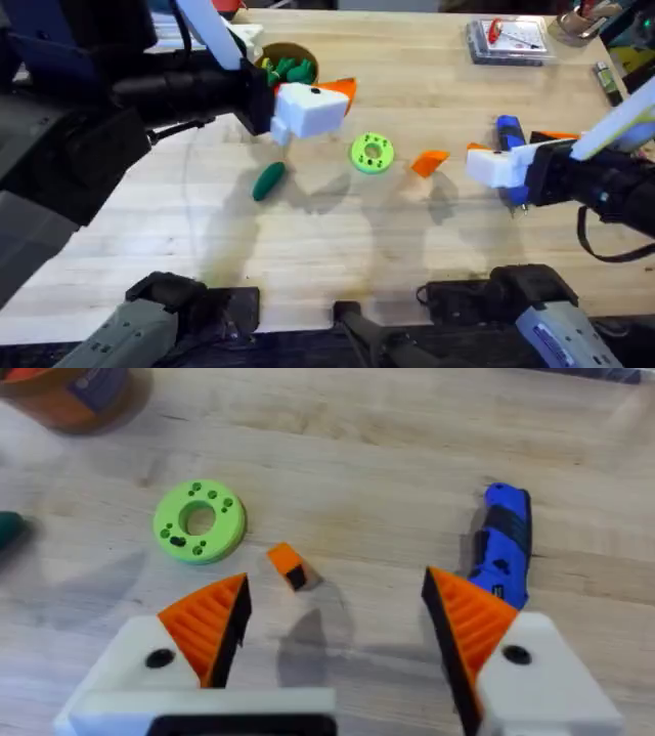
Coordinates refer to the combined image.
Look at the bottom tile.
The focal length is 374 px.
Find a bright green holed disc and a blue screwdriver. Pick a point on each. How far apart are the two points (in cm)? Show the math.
Bright green holed disc: at (199, 521), depth ~ 39.5 cm
Blue screwdriver: at (504, 547), depth ~ 35.2 cm
Gap in the image plane ~ 30.3 cm
Depth gap = 39.5 - 35.2 = 4.3 cm
Total distance = sqrt(gap in the image plane**2 + depth gap**2) = sqrt(30.3**2 + 4.3**2) = 30.6 cm
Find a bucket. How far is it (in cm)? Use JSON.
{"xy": [71, 392], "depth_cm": 36.2}
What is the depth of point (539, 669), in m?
0.11
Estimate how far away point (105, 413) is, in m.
0.41
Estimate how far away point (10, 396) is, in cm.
34.3
